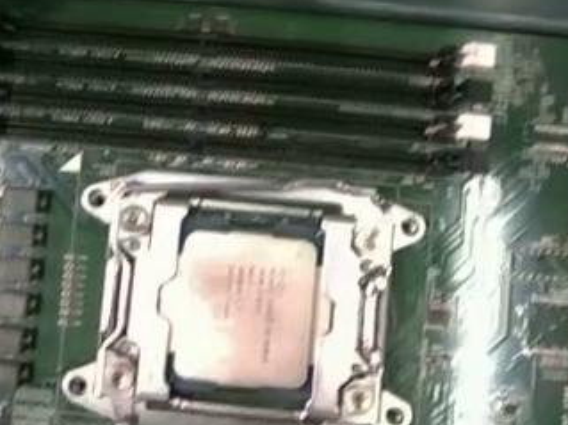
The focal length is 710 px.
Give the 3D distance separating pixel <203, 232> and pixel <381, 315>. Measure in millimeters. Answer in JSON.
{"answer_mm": 57}

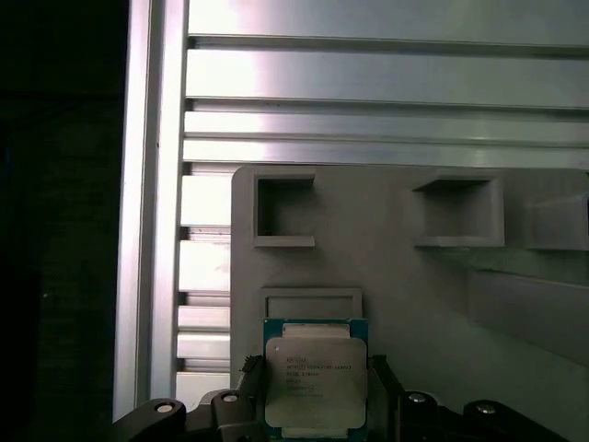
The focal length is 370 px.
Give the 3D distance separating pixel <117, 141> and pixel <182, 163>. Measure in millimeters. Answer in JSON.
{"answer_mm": 959}

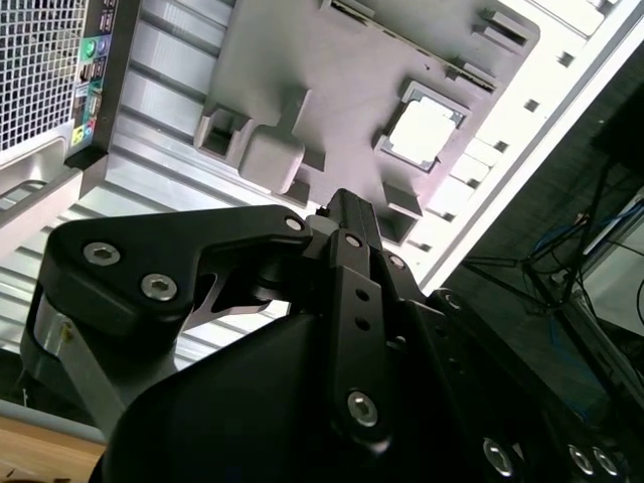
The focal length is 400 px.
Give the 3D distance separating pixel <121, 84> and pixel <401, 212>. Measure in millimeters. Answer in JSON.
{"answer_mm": 259}

